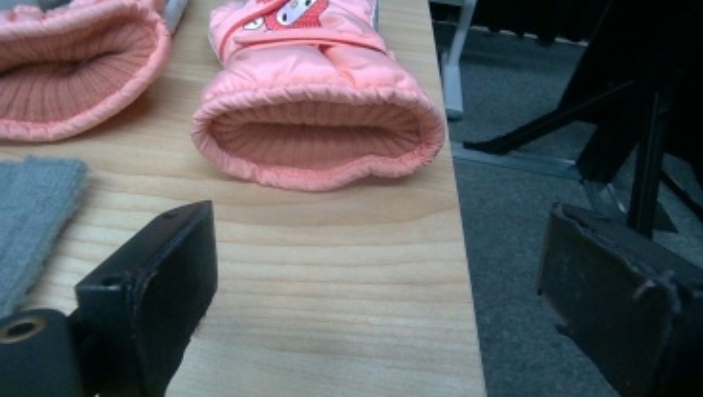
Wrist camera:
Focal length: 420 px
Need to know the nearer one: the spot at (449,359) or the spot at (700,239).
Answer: The spot at (449,359)
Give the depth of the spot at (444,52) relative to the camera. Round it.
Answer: 1.71 meters
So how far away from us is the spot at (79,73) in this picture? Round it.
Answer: 0.18 meters
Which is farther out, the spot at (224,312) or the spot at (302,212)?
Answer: The spot at (302,212)
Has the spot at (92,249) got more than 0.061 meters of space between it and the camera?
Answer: Yes
